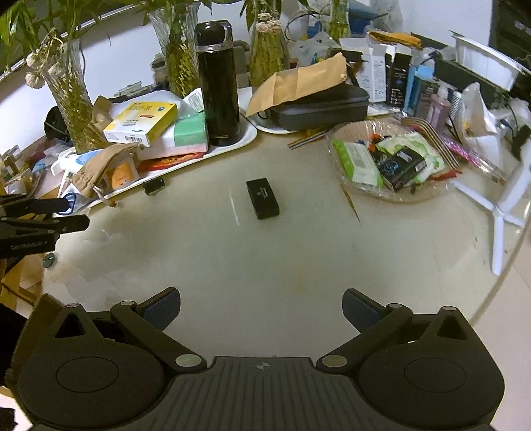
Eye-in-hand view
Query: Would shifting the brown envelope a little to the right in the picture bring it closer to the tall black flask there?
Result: no
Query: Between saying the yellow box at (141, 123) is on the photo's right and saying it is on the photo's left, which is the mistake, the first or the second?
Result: the first
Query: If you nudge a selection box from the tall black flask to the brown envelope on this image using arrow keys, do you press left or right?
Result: right
